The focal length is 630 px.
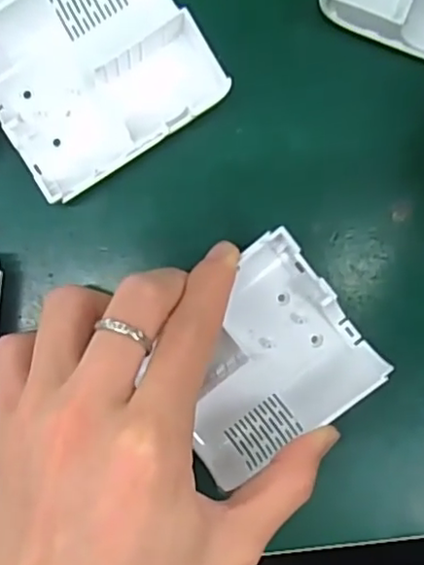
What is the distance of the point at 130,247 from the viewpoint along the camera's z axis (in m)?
0.255

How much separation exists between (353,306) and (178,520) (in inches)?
4.75

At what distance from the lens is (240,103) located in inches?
10.16

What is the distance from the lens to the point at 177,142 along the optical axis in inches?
10.06

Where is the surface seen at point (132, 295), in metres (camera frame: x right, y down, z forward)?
(-0.025, 0.004, 0.197)

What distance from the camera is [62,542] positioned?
17.4 cm

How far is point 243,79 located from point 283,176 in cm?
4.0

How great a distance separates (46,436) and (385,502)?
0.151m

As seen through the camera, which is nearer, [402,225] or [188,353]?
[188,353]

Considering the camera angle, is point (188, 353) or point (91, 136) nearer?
point (188, 353)

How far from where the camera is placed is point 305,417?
23.9 cm

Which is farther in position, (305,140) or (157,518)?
(305,140)

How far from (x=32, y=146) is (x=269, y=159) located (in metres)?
0.093

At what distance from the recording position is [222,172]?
0.853 ft

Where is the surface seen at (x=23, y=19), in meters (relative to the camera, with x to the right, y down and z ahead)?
(-0.070, -0.096, 0.243)

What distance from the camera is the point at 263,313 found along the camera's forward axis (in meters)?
0.247

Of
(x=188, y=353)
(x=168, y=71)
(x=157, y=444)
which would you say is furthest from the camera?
(x=168, y=71)

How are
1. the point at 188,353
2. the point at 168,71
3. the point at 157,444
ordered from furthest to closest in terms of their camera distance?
the point at 168,71 → the point at 188,353 → the point at 157,444

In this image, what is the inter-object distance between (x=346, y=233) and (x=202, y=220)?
58 mm

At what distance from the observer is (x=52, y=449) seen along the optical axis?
18.2 centimetres

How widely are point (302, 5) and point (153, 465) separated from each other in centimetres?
18.6

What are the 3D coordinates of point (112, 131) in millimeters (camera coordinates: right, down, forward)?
(-39, -57, 247)

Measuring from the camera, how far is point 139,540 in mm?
172
